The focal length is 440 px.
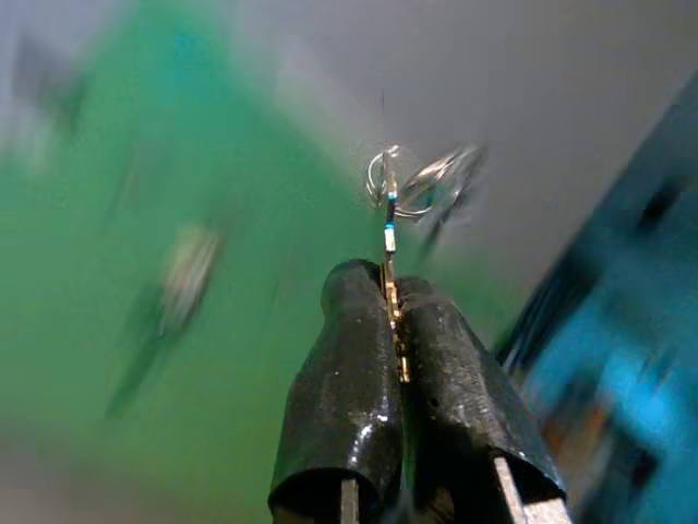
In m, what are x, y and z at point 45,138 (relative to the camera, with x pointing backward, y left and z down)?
(-0.400, 0.271, -0.106)

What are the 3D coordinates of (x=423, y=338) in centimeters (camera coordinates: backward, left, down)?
(-6.8, -1.2, 1.3)

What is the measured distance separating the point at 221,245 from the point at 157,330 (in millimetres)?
109

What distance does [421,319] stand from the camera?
72mm

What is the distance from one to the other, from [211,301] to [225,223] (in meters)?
0.085

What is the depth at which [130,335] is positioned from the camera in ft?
1.474

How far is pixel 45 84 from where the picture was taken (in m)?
0.394

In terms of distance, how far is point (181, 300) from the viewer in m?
0.459

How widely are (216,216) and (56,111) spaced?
0.166 m

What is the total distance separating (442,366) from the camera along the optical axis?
0.208ft

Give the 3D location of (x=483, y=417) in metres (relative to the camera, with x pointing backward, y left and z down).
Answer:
(-0.058, -0.018, 0.021)

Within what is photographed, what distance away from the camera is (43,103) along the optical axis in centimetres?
39.6

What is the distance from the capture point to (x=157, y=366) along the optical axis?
46.4 centimetres

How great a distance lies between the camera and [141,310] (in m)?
0.448

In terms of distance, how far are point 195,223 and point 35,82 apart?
0.591 ft

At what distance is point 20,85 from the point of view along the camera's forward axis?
1.278 ft
